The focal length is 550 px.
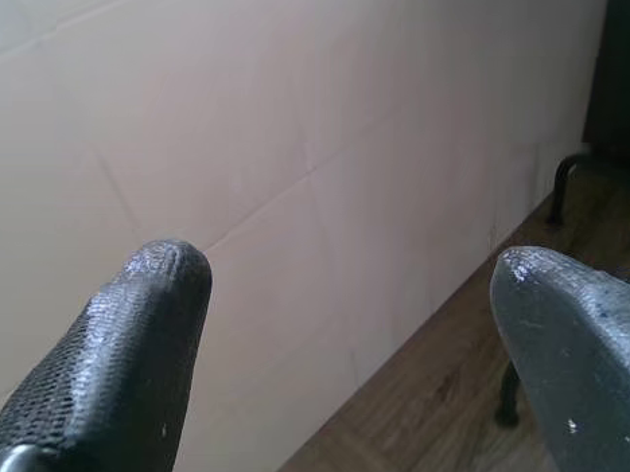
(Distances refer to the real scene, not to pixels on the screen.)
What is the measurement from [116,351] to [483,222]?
1.020m

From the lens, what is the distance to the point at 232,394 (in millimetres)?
700

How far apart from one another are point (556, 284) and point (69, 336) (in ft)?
0.226

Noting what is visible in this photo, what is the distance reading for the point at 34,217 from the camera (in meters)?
0.412

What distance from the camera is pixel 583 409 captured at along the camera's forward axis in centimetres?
7.4

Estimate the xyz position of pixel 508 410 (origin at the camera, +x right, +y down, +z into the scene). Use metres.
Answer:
(0.302, 0.273, 0.863)

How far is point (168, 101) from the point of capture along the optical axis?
448 mm

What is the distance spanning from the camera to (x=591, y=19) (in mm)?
985

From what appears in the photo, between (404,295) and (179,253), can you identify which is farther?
(404,295)

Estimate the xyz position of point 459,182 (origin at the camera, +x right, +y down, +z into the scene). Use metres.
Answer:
(0.236, -0.088, 0.886)

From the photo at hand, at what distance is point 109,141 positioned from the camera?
42.8 centimetres

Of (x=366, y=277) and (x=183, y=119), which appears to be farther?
(x=366, y=277)

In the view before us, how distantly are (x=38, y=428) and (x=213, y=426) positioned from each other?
2.258 ft

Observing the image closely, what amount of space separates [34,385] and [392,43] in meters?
0.618

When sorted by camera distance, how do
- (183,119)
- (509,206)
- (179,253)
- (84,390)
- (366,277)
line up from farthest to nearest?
(509,206) > (366,277) > (183,119) > (179,253) > (84,390)

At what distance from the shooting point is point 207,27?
1.448ft

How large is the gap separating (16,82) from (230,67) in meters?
0.177

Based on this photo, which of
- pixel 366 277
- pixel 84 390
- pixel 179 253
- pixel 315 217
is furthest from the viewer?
pixel 366 277

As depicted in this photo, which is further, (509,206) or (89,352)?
(509,206)

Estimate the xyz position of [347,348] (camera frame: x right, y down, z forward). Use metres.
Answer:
(0.052, 0.177, 0.868)

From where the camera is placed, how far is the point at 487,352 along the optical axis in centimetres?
97.1

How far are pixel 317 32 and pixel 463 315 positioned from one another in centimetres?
67.3

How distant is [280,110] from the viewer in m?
0.544
